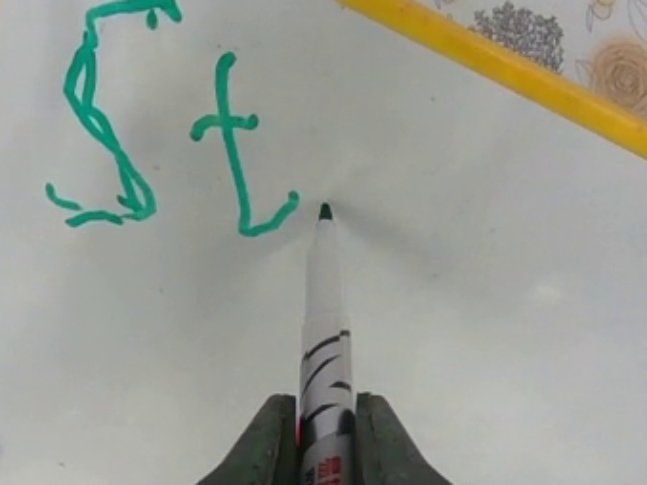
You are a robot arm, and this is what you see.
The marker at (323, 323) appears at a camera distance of 147 mm.
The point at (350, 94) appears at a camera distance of 179 mm.
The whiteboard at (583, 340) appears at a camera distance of 195 mm.
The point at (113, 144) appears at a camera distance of 197 mm.
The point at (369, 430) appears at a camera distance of 120 mm.
